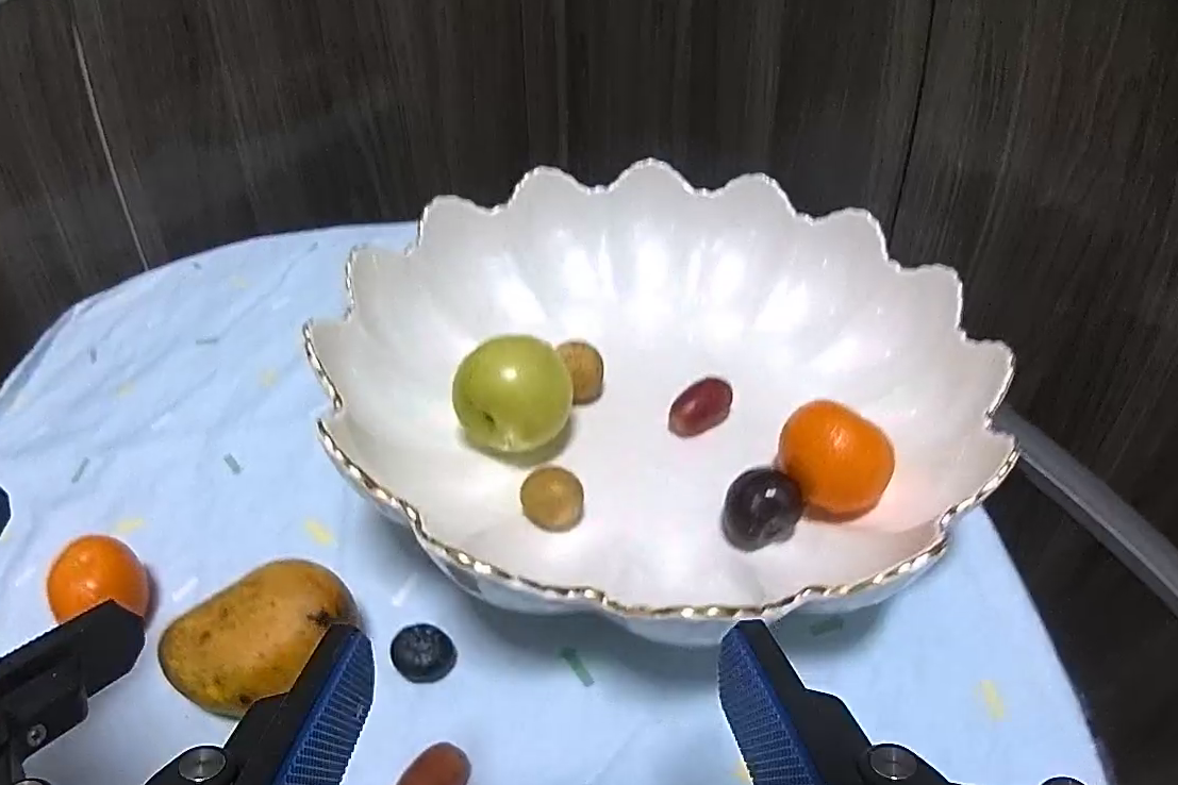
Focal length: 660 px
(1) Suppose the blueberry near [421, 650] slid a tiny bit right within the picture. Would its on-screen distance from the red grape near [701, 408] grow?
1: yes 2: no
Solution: 2
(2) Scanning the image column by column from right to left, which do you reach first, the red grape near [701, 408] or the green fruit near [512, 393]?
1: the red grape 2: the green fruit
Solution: 1
